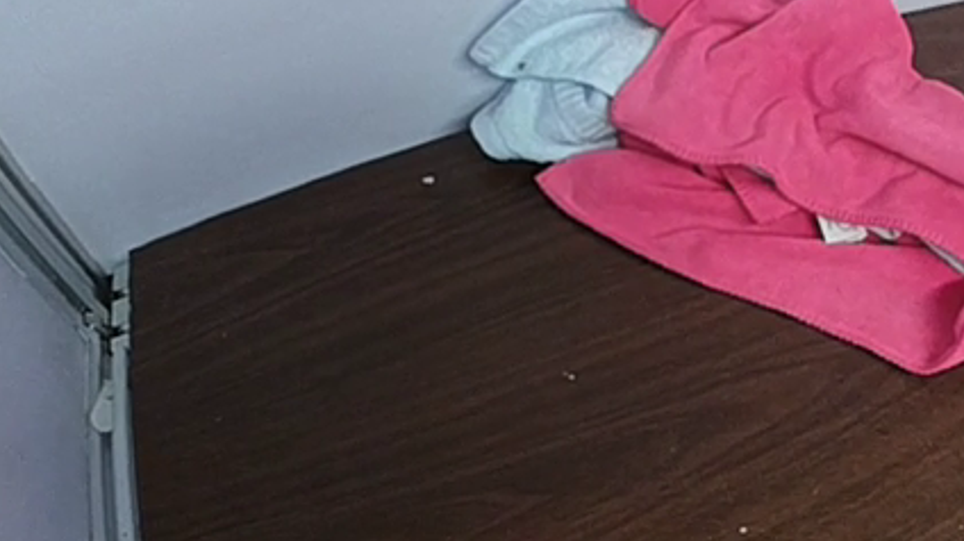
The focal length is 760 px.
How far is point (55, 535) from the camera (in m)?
0.329
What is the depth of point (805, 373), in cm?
36.0
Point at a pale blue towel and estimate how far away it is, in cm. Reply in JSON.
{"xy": [567, 44], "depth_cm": 41.6}
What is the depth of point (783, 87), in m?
0.398
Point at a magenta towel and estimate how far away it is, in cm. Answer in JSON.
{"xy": [780, 107], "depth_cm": 39.2}
